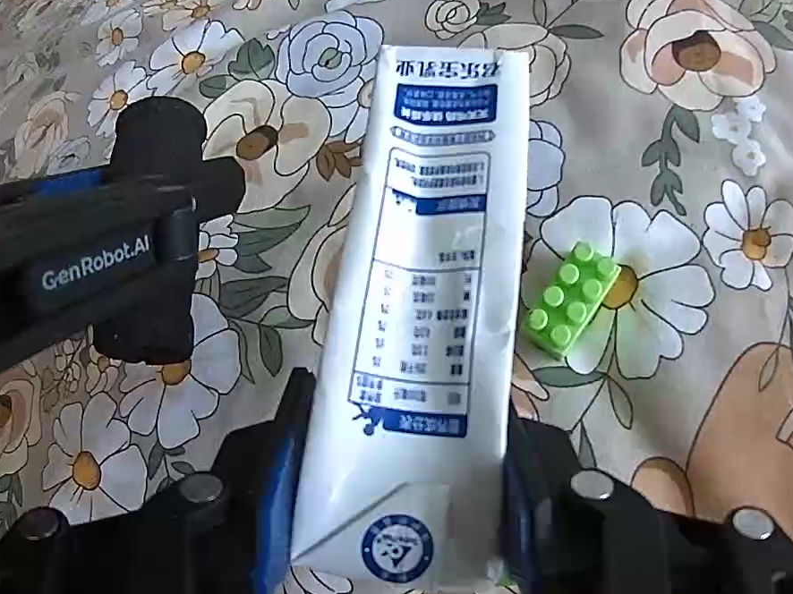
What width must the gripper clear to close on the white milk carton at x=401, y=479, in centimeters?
I'd put it at 3.5 cm.
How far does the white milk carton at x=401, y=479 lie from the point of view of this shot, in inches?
The white milk carton at x=401, y=479 sits about 3.6 in away.
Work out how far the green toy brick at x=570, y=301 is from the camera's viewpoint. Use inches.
Its depth is about 8.1 in.
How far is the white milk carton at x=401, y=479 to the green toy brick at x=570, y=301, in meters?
Straight line: 0.135 m.
